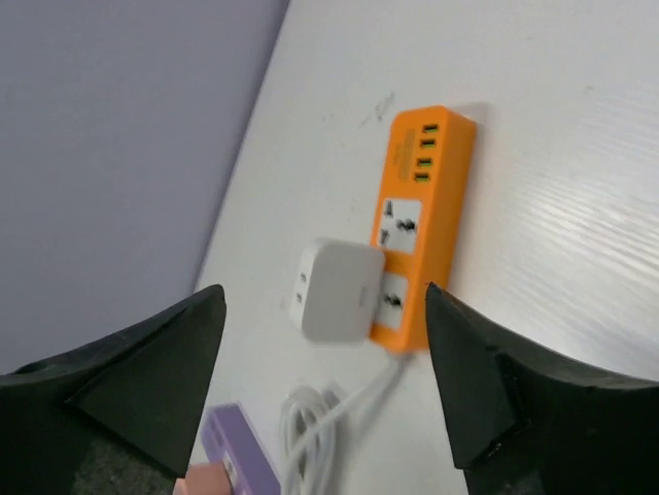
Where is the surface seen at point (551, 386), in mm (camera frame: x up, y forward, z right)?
(-21, 61, 32)

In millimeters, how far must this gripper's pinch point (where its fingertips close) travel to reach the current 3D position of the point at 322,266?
92

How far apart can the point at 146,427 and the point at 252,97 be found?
1.685 feet

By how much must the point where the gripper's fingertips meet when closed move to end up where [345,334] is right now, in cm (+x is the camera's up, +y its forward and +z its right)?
(-3.8, 10.8, 1.0)

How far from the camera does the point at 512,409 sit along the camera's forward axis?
0.072 m

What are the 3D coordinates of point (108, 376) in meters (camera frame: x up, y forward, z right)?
(-0.025, 0.076, -0.043)

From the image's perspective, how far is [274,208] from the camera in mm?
456

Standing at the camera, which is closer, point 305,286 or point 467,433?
point 467,433

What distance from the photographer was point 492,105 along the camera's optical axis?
25.5 cm

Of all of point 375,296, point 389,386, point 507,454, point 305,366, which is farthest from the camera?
point 305,366

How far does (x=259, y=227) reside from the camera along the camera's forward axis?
0.478 metres

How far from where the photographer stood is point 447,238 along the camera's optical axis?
10.13 inches

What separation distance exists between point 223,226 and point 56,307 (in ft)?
0.787

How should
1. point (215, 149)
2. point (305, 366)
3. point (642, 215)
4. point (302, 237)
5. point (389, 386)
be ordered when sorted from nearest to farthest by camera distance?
1. point (642, 215)
2. point (389, 386)
3. point (305, 366)
4. point (302, 237)
5. point (215, 149)

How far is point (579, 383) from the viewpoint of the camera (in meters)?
0.062

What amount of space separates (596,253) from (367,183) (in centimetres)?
18.4

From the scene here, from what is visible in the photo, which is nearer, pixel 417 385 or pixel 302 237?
pixel 417 385

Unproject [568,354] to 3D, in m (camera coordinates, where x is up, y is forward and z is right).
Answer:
(-0.055, 0.204, 0.117)

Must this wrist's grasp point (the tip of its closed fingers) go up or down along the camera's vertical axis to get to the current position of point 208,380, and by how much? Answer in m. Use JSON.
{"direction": "down", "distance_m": 0.025}

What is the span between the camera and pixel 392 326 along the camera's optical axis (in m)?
0.257

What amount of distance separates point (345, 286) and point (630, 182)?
15.8cm

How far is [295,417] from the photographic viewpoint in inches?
13.27

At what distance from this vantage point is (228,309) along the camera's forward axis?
0.518m

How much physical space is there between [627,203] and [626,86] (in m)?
0.059

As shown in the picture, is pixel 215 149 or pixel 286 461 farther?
pixel 215 149

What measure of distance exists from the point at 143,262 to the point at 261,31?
34.5 centimetres

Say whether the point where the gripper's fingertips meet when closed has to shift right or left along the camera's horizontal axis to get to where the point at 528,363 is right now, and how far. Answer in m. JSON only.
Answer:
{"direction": "right", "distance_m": 0.042}
